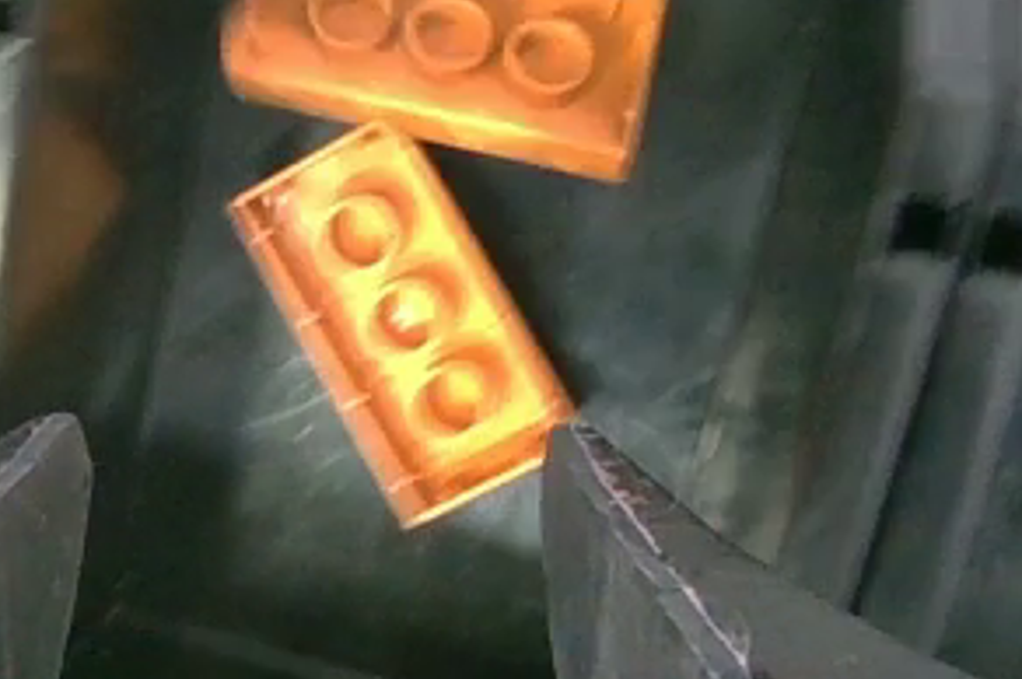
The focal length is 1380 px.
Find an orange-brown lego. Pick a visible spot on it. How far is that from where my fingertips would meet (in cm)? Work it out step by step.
Where the fingertips would meet: at (307, 454), depth ≈ 14.9 cm
Orange-brown lego: at (404, 316), depth ≈ 23.1 cm
Forward = object depth − fingertip depth = 23.1 − 14.9 = 8.2 cm
Right of the fingertips ≈ 1.3 cm
Down from the fingertips ≈ -1.3 cm
Distance = √(forward² + right² + down²) = √(8.2² + 1.3² + (-1.3)²) = 8.4 cm
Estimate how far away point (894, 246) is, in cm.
15.2
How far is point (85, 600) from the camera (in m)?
0.248
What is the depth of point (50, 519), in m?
0.136
